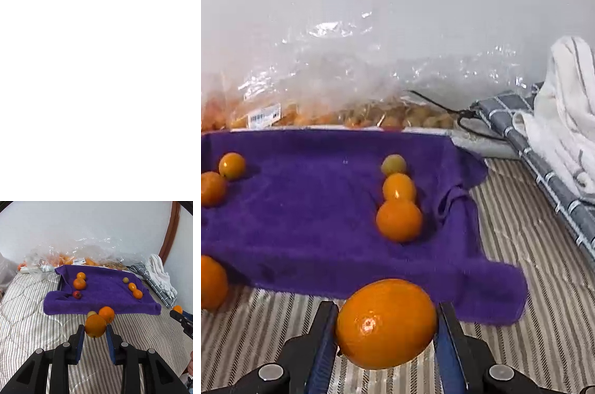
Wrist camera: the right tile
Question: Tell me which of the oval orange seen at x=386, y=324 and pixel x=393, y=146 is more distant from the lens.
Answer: pixel x=393, y=146

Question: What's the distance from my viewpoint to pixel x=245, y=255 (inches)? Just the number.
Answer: 8.7

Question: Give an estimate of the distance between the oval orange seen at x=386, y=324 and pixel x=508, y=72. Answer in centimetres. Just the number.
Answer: 38.6

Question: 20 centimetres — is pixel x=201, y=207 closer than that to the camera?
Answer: no

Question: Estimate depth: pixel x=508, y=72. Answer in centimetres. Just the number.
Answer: 38.8

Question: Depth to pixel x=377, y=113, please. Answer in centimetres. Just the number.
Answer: 43.9

